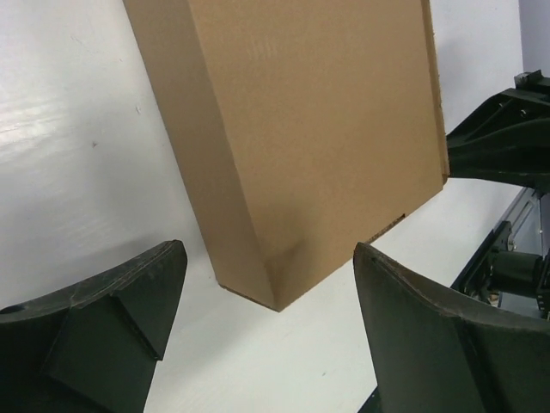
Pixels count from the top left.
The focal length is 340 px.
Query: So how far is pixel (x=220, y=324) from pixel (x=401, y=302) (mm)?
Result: Just about 150 mm.
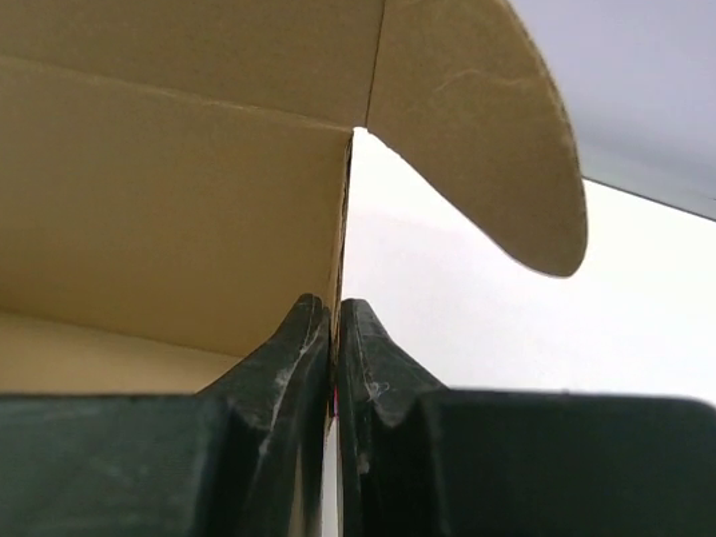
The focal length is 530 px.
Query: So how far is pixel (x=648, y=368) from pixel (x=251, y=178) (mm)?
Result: Just about 354 mm.
